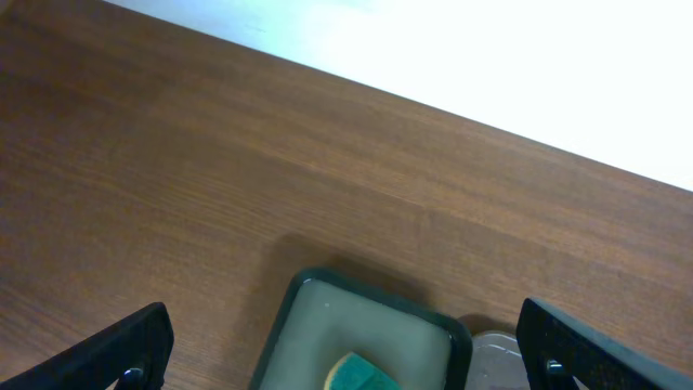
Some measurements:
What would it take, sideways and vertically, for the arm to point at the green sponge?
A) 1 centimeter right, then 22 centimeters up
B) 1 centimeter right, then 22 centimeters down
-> B) 1 centimeter right, then 22 centimeters down
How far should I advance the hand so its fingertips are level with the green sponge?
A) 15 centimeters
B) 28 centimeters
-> A) 15 centimeters
